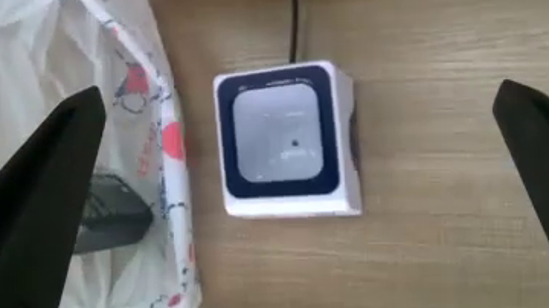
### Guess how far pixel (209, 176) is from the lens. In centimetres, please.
43.0

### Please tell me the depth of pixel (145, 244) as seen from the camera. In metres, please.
0.438

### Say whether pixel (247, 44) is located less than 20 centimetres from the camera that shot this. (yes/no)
No

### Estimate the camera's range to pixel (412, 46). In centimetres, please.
38.7

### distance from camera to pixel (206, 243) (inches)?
16.7

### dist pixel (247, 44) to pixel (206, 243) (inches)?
6.9

